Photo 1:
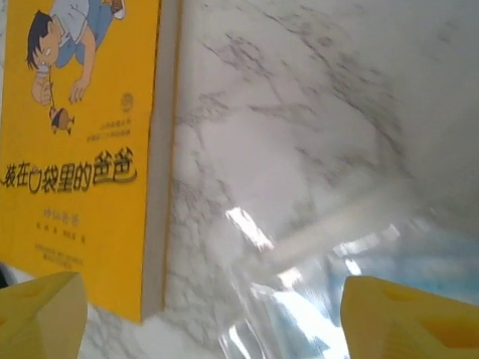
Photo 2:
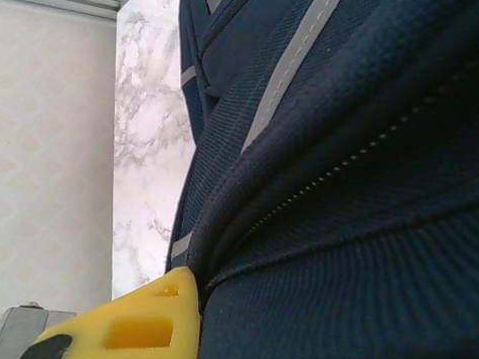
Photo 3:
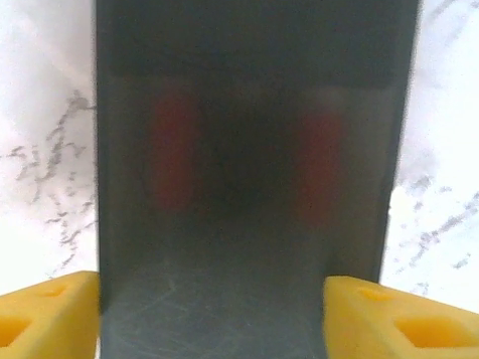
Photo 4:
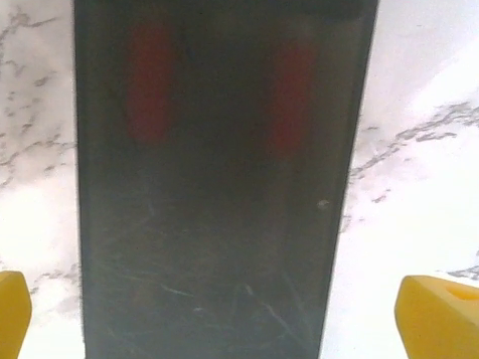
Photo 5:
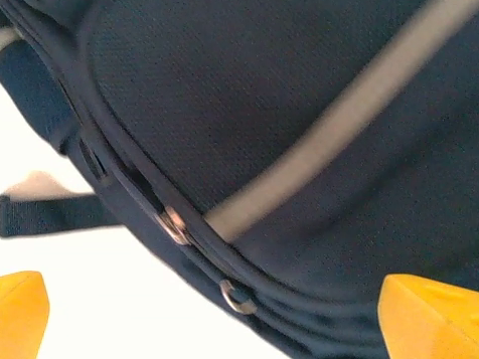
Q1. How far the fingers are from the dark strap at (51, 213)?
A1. around 20.2 cm

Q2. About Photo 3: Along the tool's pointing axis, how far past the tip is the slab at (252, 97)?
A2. around 1.5 cm

